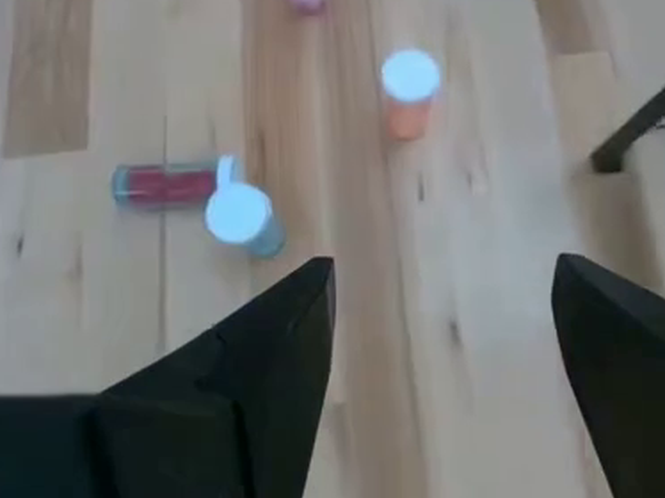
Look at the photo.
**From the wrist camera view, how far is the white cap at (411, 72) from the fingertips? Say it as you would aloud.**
seventeen centimetres

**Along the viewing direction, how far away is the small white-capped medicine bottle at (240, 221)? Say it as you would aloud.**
twenty-five centimetres

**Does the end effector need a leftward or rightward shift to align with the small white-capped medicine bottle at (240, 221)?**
left

